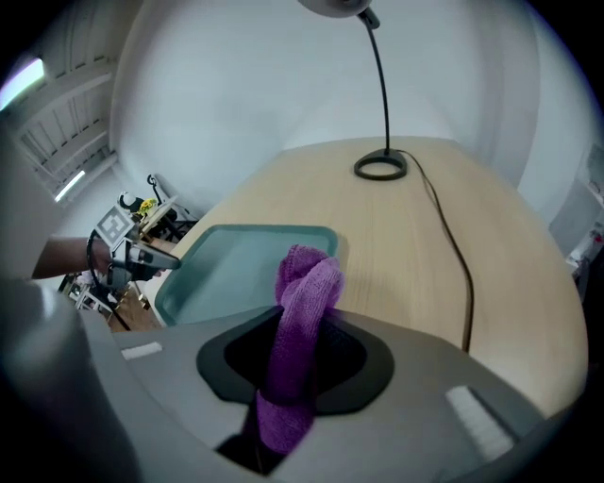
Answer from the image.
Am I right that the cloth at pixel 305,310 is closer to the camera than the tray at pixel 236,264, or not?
Yes.
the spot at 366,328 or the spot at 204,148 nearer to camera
The spot at 366,328.
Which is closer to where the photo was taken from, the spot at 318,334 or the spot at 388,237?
The spot at 318,334.
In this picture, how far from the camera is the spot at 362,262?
177 mm.
